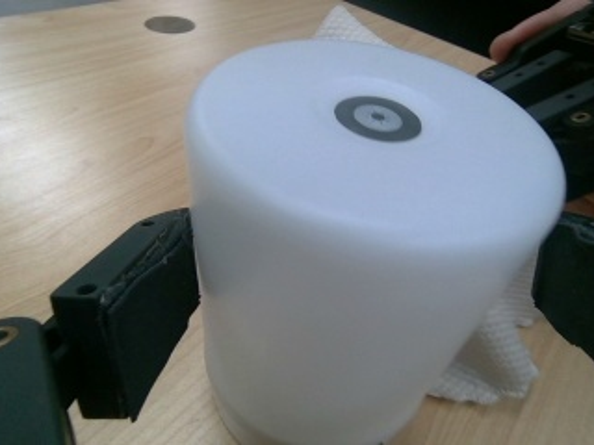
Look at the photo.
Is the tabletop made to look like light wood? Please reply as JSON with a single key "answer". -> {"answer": "yes"}
Depth reading at the cylinder @ [349, 230]? Answer in cm. -> Roughly 5.9 centimeters from the viewpoint.
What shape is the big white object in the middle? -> It is roughly a cylinder with a rounded top edge.
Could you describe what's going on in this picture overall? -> A large, smooth white object stands on a wood-grain table between the black fingers of a gripper. A crumpled, textured white sheet lies behind it, and part of a hand is visible at the upper right next to some black equipment.
Find the distance between the cylinder @ [349, 230] and the spot at pixel [305, 377]. Answer in cm. -> Estimated: 5.4 centimeters.
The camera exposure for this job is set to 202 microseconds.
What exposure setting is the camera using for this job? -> The camera exposure is set to 202 microseconds.
how much deeper in the frame is the spot at pixel [45, 262] than the spot at pixel [110, 392]
Answer in cm. -> The gap is 12.7 centimeters.
Range to the spot at pixel [464, 273]? Answer in cm. -> The spot at pixel [464, 273] sits about 6.1 centimeters away.
